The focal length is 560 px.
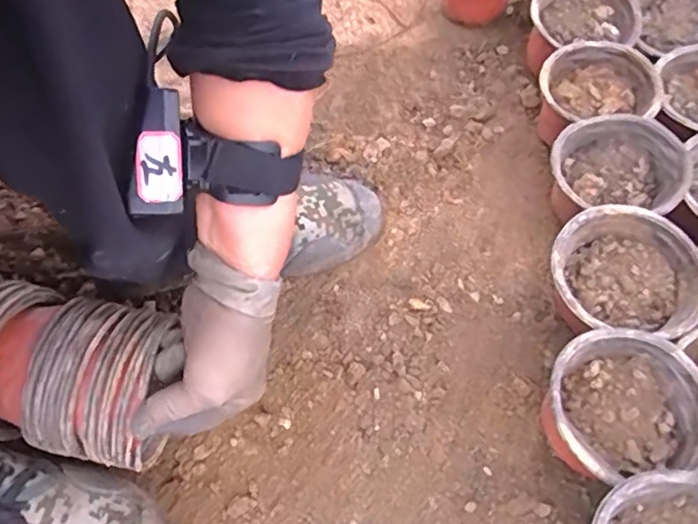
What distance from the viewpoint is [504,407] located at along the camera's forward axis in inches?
16.73

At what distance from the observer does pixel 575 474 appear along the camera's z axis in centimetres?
40.4

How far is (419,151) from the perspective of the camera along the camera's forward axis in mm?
531

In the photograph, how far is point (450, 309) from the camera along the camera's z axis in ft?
1.482

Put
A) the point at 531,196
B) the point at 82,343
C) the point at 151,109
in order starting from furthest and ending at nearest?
the point at 531,196
the point at 82,343
the point at 151,109

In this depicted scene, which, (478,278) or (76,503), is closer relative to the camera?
(76,503)

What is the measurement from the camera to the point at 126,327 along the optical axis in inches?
13.83

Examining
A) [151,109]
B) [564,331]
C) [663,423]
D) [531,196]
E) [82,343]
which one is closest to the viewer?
[151,109]

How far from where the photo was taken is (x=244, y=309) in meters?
0.310

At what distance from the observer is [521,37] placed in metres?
0.597

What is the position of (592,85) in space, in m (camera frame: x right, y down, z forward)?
(0.220, -0.161, 0.510)

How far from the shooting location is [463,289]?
18.25 inches

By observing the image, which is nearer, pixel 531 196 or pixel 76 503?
pixel 76 503

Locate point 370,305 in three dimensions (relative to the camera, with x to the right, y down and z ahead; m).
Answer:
(0.017, 0.034, 0.452)

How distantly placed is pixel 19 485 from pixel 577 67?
1.786 feet

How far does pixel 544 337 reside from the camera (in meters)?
0.449

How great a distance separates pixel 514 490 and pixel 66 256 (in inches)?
15.33

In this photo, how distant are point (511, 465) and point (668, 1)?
0.479 meters

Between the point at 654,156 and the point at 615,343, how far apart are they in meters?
0.175

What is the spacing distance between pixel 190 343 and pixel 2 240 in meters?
0.255

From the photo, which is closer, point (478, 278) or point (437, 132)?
point (478, 278)

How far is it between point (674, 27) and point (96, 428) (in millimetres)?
619

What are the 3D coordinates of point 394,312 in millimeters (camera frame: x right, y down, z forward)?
(35, 39, 444)
